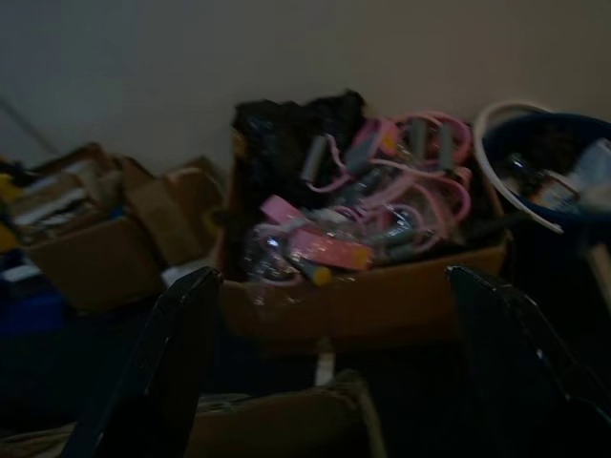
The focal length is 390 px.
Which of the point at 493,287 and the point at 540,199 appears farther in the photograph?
the point at 540,199

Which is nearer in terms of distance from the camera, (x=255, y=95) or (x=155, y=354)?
(x=155, y=354)

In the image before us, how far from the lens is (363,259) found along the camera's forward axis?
2.023 ft

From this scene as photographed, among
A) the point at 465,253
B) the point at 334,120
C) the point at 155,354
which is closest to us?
the point at 155,354

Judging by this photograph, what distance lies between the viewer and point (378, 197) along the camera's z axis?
67.2 centimetres

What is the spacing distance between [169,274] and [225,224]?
32.7 centimetres

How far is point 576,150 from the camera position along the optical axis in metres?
0.76

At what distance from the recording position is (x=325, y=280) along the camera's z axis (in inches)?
23.43

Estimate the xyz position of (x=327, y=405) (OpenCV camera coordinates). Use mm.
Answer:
(15, 137, 303)

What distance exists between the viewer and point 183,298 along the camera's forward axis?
84 millimetres

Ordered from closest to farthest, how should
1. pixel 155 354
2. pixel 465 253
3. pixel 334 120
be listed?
pixel 155 354 → pixel 465 253 → pixel 334 120

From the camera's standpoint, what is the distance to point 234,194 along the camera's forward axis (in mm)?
794

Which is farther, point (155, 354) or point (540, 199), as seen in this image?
point (540, 199)

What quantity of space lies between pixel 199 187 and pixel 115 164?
0.25 metres

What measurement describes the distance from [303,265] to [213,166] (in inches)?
21.55

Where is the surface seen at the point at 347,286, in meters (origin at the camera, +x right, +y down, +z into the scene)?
(0.063, 0.093, 0.630)

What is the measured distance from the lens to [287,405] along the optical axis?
1.020ft

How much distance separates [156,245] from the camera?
37.91 inches

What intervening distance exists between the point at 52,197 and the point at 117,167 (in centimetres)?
16.5

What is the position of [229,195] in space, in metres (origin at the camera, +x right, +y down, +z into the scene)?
(-0.158, -0.069, 0.782)

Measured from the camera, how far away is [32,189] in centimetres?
91.8

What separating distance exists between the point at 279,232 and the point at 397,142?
0.871ft

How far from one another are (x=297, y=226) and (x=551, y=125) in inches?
22.25
